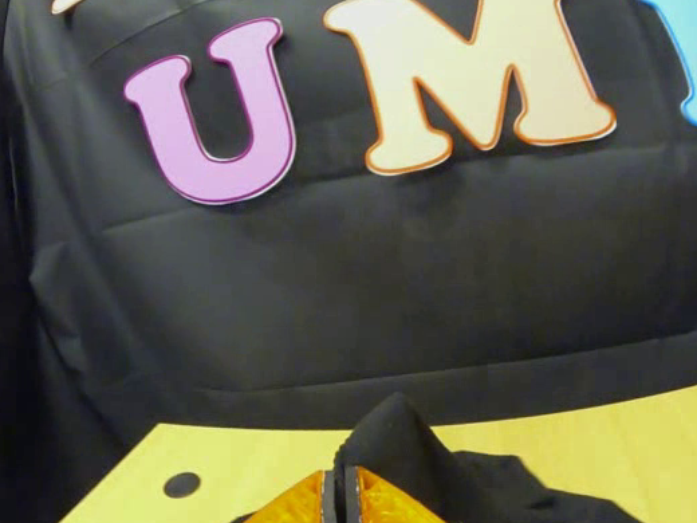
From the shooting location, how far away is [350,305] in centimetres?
64.5

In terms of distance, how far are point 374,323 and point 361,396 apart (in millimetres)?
147

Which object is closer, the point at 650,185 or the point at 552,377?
the point at 650,185

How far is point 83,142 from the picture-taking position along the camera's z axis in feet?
2.069

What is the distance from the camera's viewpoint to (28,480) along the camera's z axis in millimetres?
604

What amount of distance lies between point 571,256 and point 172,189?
59.8cm

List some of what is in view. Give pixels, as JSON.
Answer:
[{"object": "table", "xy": [686, 474]}]

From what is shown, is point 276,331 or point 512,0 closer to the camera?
point 512,0

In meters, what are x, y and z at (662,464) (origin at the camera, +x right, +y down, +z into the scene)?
(0.316, 0.210, 0.306)

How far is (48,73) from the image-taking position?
59.7 centimetres

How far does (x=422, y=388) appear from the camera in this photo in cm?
66.1

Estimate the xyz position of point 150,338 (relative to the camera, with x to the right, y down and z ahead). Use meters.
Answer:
(-0.353, 0.148, 0.722)

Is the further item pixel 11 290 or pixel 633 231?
pixel 11 290

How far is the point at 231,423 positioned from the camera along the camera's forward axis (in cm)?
74.8

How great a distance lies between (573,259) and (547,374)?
20.9 cm

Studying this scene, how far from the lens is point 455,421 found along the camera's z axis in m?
0.669

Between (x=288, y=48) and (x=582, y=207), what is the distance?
1.559ft

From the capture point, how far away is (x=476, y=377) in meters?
0.641
